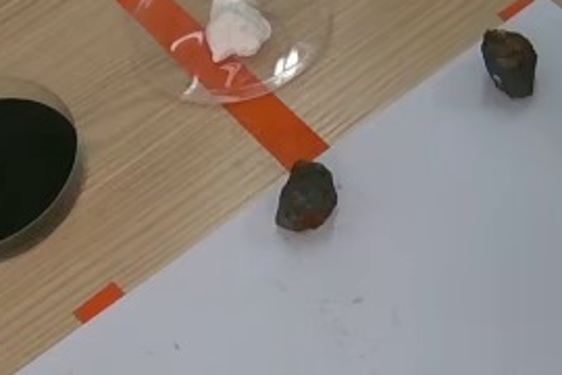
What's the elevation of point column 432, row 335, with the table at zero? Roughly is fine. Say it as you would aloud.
Zero centimetres
